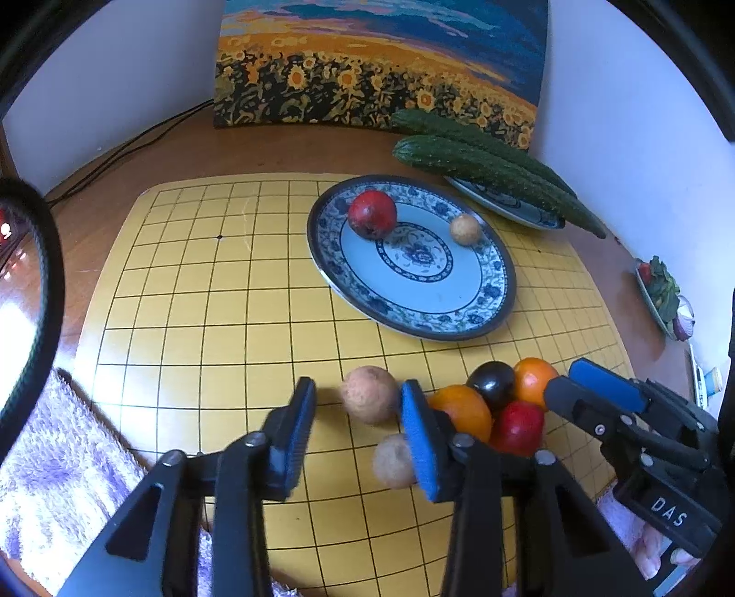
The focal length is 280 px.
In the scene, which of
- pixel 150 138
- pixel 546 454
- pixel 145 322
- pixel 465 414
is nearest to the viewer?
pixel 546 454

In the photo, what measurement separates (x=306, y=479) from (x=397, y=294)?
11.1 cm

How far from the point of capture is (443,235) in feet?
0.664

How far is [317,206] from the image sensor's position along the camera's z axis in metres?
0.174

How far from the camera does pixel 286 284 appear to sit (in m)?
0.157

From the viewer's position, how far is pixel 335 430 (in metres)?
0.121

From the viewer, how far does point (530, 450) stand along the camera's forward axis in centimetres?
10.6

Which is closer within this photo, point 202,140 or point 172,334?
point 172,334

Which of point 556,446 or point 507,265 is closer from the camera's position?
point 556,446

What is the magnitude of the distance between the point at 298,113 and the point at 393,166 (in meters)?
0.146

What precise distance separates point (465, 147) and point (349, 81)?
193 mm

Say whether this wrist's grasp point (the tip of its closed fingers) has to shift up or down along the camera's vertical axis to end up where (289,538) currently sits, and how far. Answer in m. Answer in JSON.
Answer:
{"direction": "down", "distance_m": 0.062}

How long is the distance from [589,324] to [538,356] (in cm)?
10.0

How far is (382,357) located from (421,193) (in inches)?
5.91

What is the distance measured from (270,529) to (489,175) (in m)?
0.285

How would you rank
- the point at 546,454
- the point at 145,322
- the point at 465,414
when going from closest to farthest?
the point at 546,454 < the point at 465,414 < the point at 145,322

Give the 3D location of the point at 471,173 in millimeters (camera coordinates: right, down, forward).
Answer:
(99, -119, 204)

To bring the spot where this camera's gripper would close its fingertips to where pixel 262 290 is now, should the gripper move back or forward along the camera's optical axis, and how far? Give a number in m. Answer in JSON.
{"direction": "forward", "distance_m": 0.022}

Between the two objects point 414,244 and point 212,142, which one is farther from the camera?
point 212,142

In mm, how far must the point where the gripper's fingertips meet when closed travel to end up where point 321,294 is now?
56

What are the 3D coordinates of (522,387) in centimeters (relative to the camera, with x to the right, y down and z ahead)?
(8.9, 4.0, 12.7)

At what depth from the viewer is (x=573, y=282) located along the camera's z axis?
224mm

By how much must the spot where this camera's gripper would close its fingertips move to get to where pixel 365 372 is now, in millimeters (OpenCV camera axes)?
(5, -10, -16)

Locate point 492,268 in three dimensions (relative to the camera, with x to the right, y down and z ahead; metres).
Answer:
(0.102, -0.033, 0.189)

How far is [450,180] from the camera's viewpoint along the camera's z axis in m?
0.225

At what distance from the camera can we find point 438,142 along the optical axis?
0.192 meters

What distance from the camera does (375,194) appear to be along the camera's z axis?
0.165m
